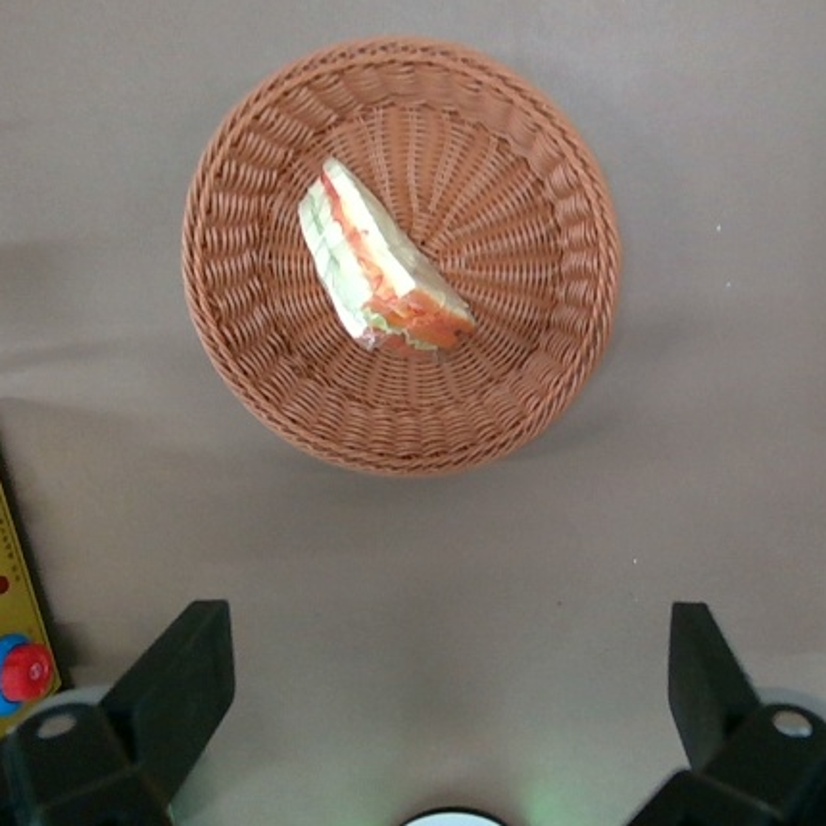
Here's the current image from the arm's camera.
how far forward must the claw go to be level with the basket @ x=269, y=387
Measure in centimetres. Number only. 37.0
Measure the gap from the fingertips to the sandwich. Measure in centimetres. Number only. 31.0
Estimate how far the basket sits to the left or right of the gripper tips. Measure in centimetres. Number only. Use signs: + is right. -15.9
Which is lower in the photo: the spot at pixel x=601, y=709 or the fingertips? the spot at pixel x=601, y=709
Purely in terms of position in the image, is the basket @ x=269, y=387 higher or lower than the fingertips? higher
